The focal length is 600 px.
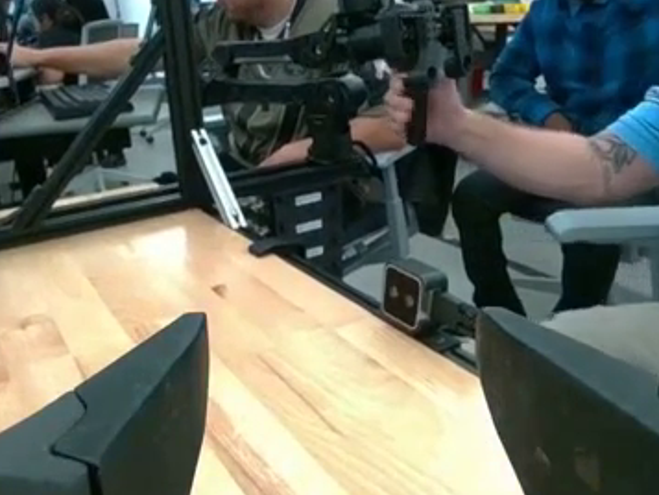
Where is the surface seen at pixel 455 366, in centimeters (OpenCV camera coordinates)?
(8.8, 8.4, 43.6)

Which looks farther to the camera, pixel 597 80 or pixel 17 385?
pixel 597 80

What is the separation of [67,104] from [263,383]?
39.63 inches

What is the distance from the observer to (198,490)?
1.070 feet

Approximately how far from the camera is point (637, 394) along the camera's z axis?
0.074 metres

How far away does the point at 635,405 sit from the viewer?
7.1 centimetres

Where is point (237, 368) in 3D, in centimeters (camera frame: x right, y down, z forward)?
(-6.9, 8.9, 44.0)

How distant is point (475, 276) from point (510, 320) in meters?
1.941

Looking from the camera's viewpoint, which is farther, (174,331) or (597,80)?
(597,80)

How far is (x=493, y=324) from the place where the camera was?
102 millimetres

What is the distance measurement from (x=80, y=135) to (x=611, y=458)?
0.734 meters

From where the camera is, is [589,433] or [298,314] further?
[298,314]

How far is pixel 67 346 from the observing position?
47.2cm

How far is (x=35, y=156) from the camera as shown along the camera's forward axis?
114.7 cm

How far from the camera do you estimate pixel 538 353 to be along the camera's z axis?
87mm

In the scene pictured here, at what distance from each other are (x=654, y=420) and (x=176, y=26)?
749mm

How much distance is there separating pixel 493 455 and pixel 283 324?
0.671 ft

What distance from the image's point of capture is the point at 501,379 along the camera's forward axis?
0.099m

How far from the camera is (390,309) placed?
488 millimetres

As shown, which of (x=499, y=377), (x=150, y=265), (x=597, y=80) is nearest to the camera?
(x=499, y=377)

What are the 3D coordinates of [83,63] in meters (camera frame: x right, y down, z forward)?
(-0.702, -0.525, 1.637)

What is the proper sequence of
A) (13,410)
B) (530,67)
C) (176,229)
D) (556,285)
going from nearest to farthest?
(13,410) → (176,229) → (530,67) → (556,285)

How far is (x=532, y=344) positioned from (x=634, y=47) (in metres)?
1.851
